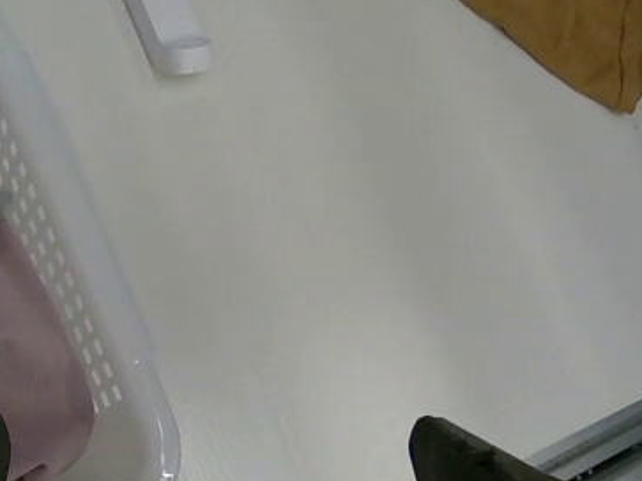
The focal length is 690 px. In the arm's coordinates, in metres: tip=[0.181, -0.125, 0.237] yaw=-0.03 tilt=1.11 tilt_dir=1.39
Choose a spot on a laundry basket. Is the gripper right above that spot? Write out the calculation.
Laundry basket: pixel (53, 262)
Going straight down, the gripper lands at: (122, 456)
Offset right in the image ≈ -0.031 m
Offset up in the image ≈ 0.076 m
Image right, in the arm's axes = (cos(yaw), sin(yaw)) = (cos(-0.03), sin(-0.03)) = (1.000, -0.030)
Image up, in the arm's axes = (-sin(yaw), cos(yaw)) = (0.030, 1.000)
Move = offset right × image right + offset up × image up = -0.031 × (1.000, -0.030) + 0.076 × (0.030, 1.000) = (-0.029, 0.077) m
Goal = tip + move = (0.181, -0.125) + (-0.029, 0.077) = (0.152, -0.048) m
Length of the move = √((-0.029)² + 0.077²) = 0.082 m
Lined up (within 0.02 m)? 0.082 ≥ 0.02, so no
